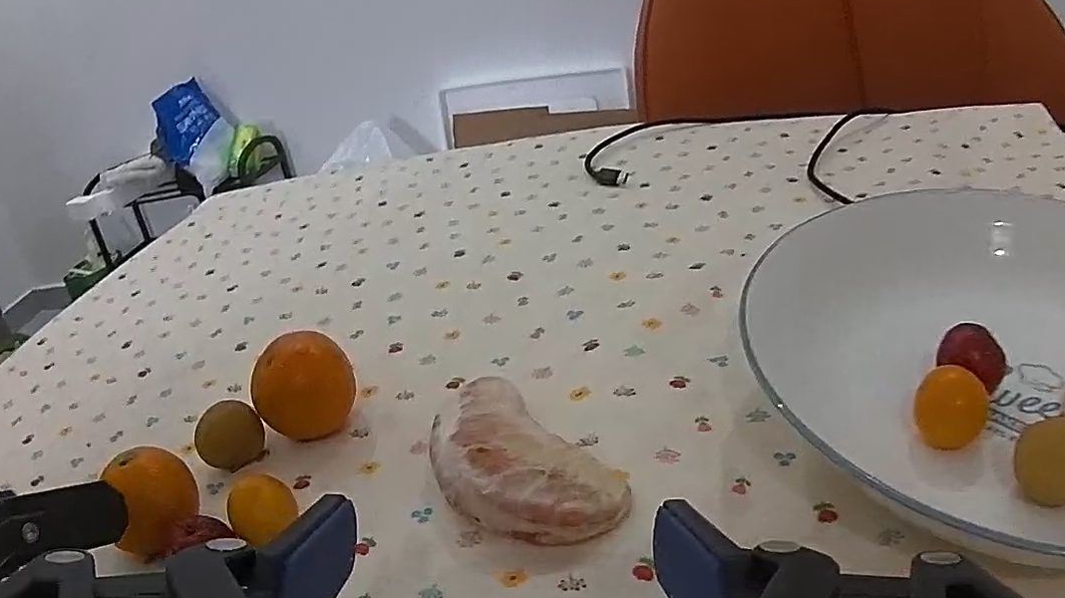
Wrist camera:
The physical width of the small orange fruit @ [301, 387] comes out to 40 mm.
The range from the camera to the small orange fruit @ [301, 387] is 262 mm.
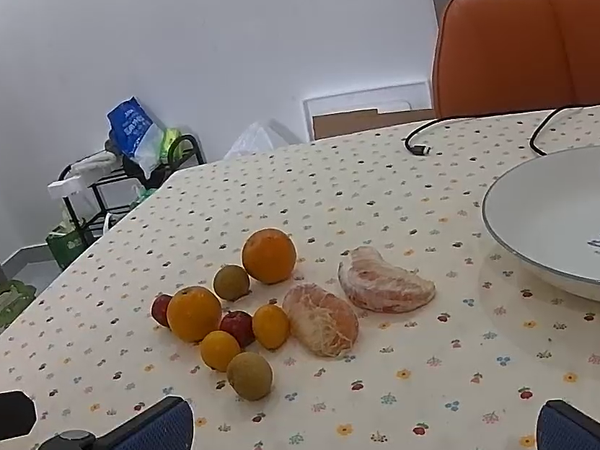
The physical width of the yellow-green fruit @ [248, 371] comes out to 28 mm.
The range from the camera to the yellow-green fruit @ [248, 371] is 287 mm.
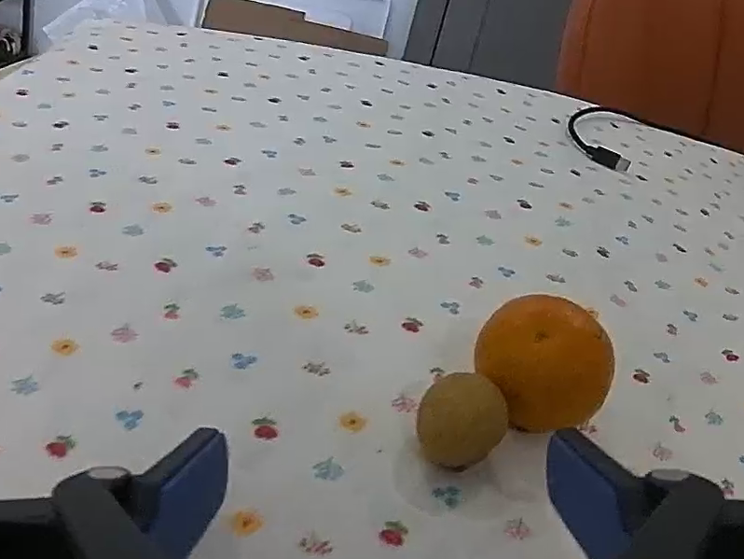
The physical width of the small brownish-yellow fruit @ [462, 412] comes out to 27 mm.
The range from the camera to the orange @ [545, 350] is 193 mm.
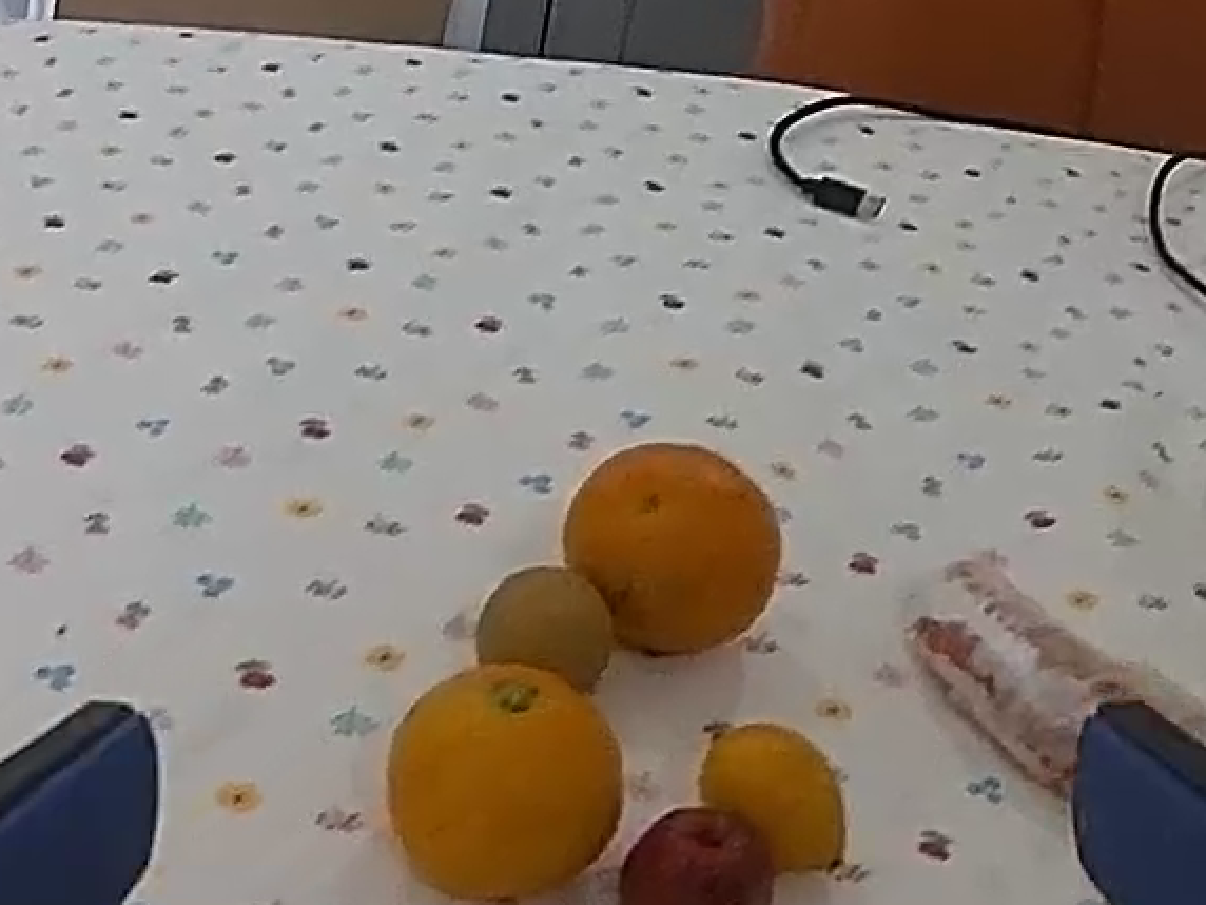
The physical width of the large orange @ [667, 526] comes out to 36 mm.
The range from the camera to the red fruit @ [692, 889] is 235 mm.
